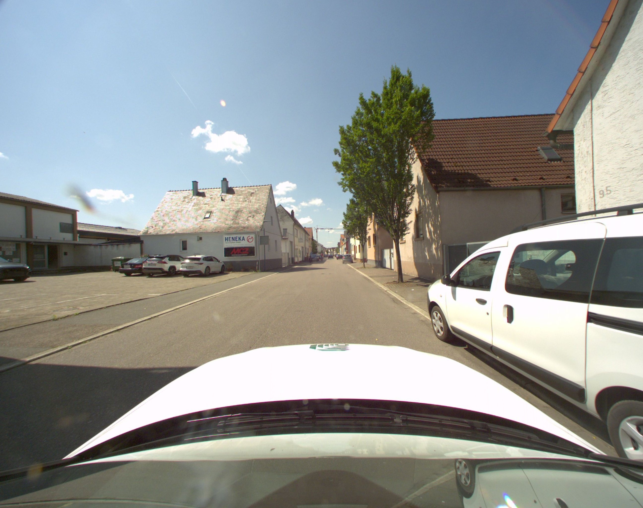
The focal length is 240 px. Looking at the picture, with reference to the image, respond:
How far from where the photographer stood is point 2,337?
479 centimetres

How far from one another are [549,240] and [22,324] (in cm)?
1000

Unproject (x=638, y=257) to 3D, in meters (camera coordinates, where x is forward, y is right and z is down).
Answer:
(1.64, 2.13, 0.04)

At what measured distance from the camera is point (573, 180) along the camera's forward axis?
15.9 ft

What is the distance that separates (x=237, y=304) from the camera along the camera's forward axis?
7.69 meters

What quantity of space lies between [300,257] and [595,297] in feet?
156

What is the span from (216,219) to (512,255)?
25671mm

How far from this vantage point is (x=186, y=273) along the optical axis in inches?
695

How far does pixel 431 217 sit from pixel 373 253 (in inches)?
601

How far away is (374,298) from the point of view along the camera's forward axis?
8.16 metres

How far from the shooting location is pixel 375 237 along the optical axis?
26.8m

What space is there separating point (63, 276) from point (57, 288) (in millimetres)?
9937

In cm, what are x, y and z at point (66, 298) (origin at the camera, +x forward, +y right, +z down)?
(933, -1005, 174)

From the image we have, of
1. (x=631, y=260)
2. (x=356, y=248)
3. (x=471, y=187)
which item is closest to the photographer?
(x=631, y=260)

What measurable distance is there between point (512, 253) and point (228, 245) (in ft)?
76.0

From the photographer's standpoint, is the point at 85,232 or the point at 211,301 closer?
the point at 211,301

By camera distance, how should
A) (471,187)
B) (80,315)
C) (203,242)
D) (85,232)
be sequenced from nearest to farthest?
(80,315), (471,187), (203,242), (85,232)

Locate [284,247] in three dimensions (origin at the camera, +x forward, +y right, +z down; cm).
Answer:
(3575, -609, -75)

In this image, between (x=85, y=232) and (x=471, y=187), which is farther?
(x=85, y=232)

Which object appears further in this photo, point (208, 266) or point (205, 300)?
point (208, 266)

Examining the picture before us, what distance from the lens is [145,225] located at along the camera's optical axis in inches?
977

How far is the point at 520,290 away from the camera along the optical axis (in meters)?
2.53

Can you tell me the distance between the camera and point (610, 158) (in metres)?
4.23
